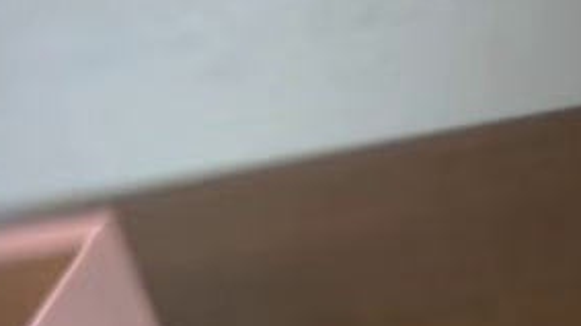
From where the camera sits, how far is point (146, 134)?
2.074ft

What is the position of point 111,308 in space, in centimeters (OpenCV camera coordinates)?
(-8.9, 7.4, 35.1)

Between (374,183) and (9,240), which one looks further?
(374,183)

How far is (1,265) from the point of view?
1.259ft

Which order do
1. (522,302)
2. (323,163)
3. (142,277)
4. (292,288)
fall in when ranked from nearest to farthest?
(522,302) < (292,288) < (142,277) < (323,163)

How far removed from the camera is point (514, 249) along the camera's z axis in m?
0.422

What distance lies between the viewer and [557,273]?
0.389m

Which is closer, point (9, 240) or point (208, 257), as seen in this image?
point (9, 240)

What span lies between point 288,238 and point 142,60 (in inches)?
8.46

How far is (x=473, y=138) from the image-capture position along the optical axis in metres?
0.592

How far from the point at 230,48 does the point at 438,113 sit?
0.194 m

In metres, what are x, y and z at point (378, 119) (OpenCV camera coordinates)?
(0.083, -0.040, 0.615)

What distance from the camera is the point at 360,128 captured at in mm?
619

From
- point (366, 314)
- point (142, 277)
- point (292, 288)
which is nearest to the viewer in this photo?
point (366, 314)

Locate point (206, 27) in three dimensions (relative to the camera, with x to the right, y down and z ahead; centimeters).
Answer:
(-6.8, -11.4, 58.9)

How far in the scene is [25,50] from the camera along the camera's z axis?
23.84 inches

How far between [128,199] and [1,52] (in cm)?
16.0

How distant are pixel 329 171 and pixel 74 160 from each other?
0.236 meters

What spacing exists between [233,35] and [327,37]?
80 millimetres

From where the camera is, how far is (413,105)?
23.91 inches

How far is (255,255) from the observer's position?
0.492 meters

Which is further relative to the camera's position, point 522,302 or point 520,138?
point 520,138
